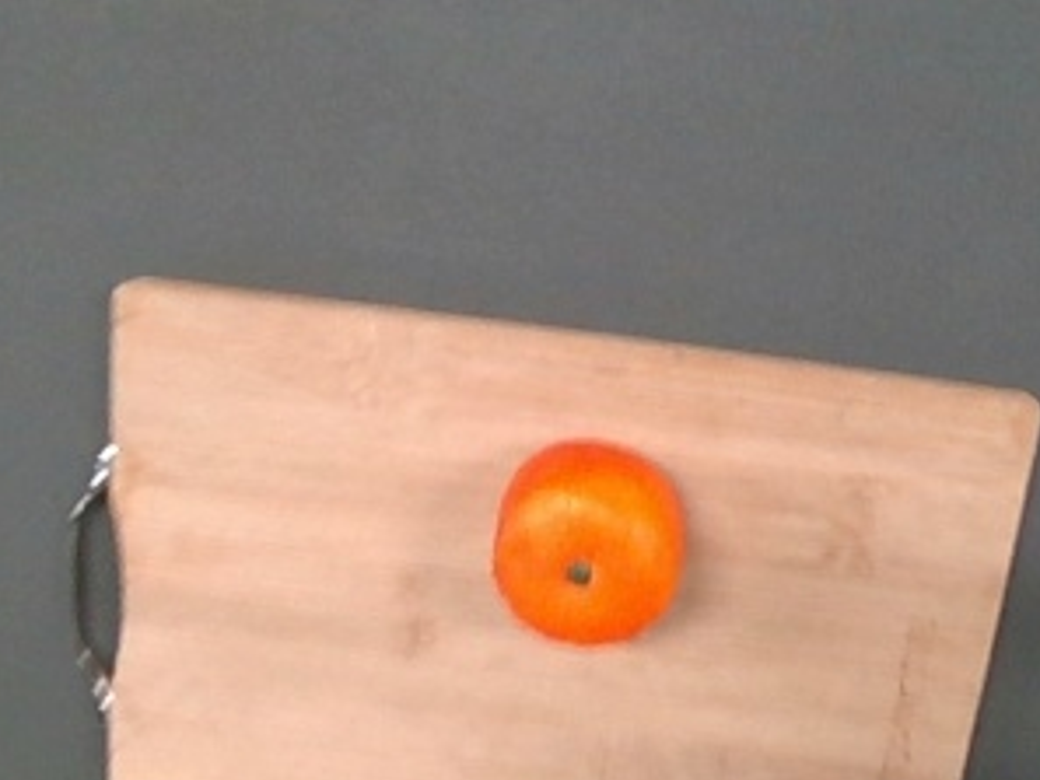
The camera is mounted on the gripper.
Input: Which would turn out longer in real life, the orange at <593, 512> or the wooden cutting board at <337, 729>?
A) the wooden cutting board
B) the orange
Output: A) the wooden cutting board
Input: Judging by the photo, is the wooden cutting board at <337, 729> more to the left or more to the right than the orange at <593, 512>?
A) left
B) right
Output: A) left
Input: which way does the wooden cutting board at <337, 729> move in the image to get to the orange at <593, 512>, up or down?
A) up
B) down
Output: A) up
